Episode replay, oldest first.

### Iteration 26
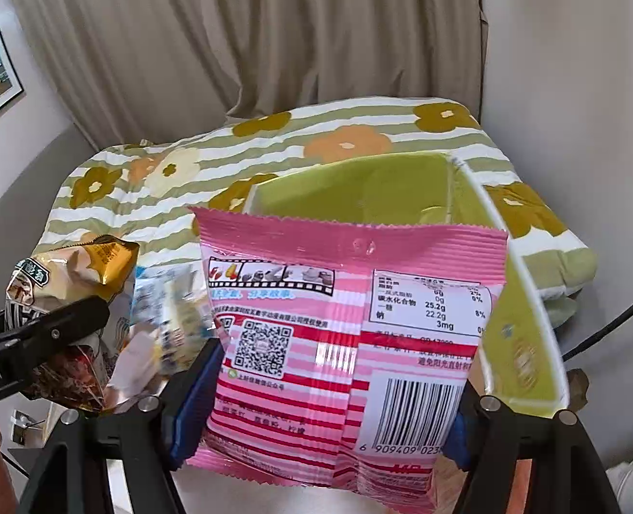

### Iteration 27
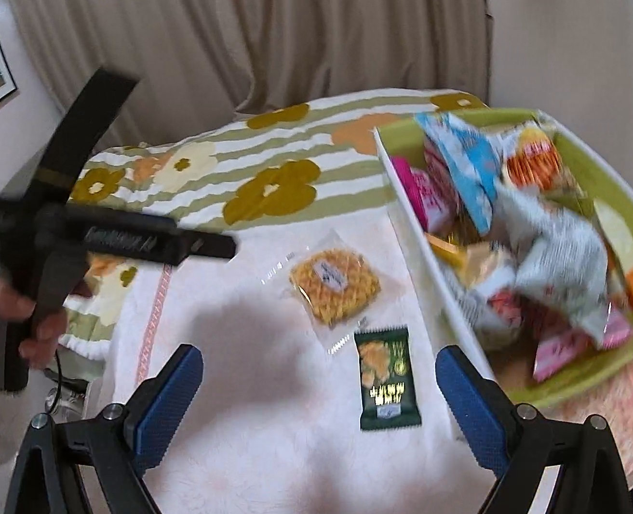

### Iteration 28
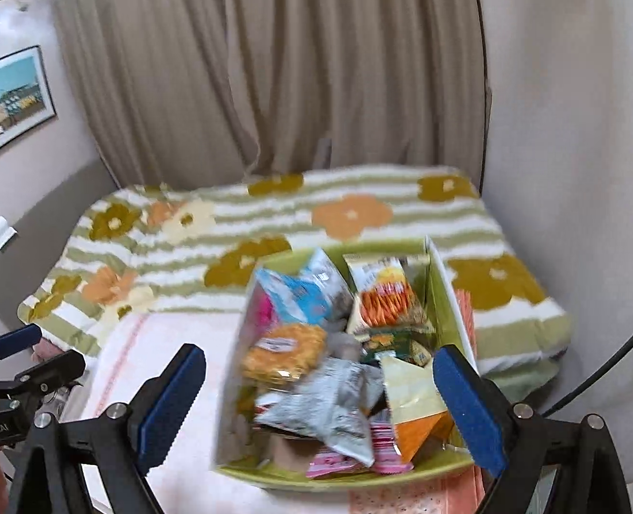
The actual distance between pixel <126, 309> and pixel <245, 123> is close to 93.3 cm.
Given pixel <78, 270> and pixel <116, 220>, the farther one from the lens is pixel <116, 220>.
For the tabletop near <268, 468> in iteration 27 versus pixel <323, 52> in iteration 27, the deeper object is pixel <323, 52> in iteration 27.
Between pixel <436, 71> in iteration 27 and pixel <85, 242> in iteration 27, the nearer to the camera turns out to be pixel <85, 242> in iteration 27.
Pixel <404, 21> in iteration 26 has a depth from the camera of 93.7 cm.
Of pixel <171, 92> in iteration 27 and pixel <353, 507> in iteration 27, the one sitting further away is pixel <171, 92> in iteration 27.
